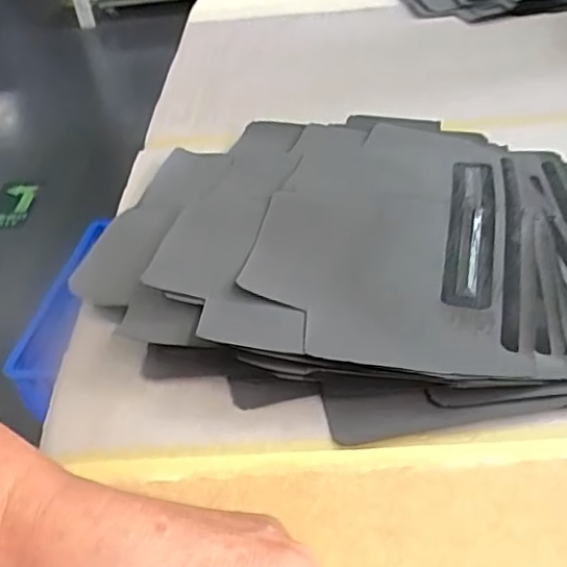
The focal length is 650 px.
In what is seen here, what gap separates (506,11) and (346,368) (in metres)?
0.61

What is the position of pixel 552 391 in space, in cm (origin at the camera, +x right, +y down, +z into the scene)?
(13.8, 5.5, 32.6)

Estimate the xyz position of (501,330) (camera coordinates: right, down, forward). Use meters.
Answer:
(0.120, 0.026, 0.353)

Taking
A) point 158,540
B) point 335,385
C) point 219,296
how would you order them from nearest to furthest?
point 158,540 < point 335,385 < point 219,296

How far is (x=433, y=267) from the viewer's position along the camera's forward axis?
0.39 metres

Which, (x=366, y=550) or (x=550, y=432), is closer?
(x=366, y=550)

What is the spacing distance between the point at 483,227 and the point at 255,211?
0.15 meters

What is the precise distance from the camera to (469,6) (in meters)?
0.79

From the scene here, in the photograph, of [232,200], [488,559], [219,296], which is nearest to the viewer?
[488,559]

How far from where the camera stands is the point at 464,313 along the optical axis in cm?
36.6

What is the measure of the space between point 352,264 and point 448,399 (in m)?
0.11

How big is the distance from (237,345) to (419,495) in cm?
12.0

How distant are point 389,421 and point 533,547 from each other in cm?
8.9

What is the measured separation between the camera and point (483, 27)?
755mm

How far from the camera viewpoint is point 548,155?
1.681ft

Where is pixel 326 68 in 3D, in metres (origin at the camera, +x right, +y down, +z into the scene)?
(0.052, -0.255, 0.789)

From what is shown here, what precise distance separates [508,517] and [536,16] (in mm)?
660

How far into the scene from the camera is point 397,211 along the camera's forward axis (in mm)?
434

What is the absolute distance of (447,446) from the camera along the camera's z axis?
1.017 ft

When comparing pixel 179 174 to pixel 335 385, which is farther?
pixel 179 174

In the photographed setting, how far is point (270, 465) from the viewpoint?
0.31 m

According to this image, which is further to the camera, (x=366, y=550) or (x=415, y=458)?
(x=415, y=458)

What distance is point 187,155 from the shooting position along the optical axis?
21.99 inches
